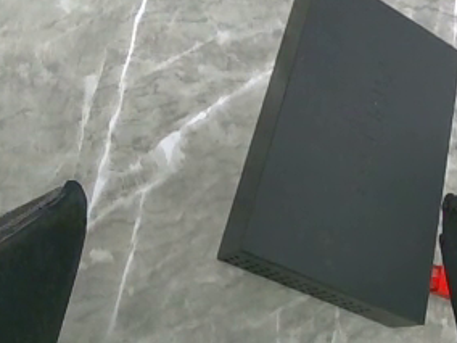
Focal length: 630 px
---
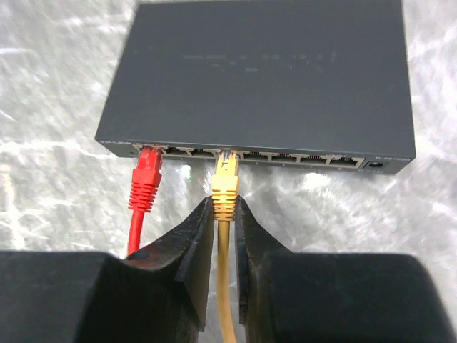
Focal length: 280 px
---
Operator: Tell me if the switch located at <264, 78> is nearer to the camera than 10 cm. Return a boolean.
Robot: False
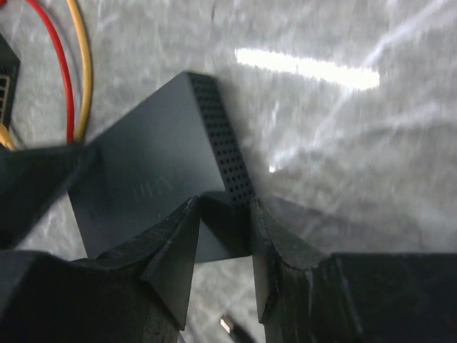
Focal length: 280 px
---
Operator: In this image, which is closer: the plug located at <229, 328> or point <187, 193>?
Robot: Point <187, 193>
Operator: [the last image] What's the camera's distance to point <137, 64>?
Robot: 19.7 cm
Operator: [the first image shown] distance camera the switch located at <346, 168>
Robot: 29.1 cm
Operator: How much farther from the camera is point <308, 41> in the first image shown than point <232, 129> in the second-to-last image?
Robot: 15.0 cm
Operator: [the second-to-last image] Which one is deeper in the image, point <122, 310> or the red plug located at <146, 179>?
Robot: The red plug located at <146, 179>
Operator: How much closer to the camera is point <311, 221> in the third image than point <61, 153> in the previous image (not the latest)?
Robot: 7.0 cm
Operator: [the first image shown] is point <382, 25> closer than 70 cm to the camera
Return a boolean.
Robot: True
